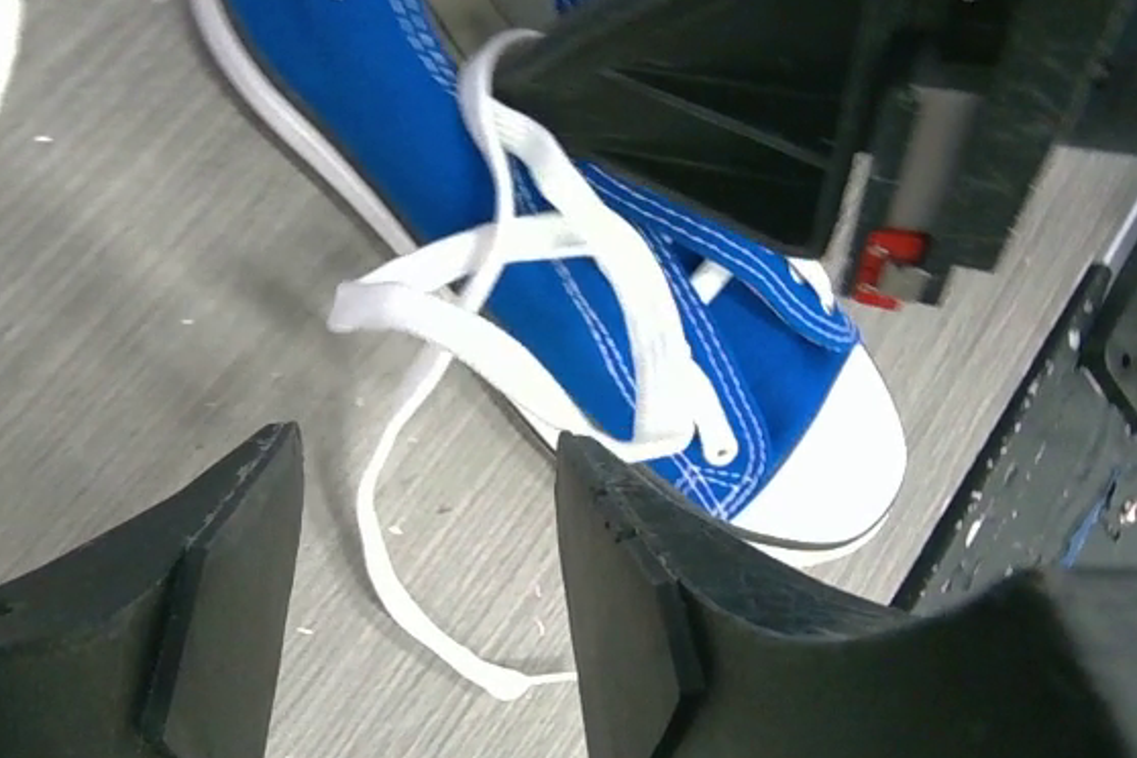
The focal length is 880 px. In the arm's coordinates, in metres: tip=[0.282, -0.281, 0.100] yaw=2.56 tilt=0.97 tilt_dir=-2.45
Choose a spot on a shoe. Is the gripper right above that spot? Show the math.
Shoe: pixel (665, 341)
Going straight down, the gripper lands at: (296, 415)
Offset right in the image ≈ 0.079 m
Offset up in the image ≈ 0.018 m
Image right, in the arm's axes = (cos(yaw), sin(yaw)) = (cos(2.56), sin(2.56)) = (-0.836, 0.549)
Image up, in the arm's axes = (-sin(yaw), cos(yaw)) = (-0.549, -0.836)
Move = offset right · image right + offset up · image up = 0.079 · (-0.836, 0.549) + 0.018 · (-0.549, -0.836) = (-0.076, 0.028) m
Goal = tip + move = (0.282, -0.281) + (-0.076, 0.028) = (0.206, -0.253) m
Length of the move = √((-0.076)² + 0.028²) = 0.081 m
Lined up (within 0.02 m)? 0.081 ≥ 0.02, so no
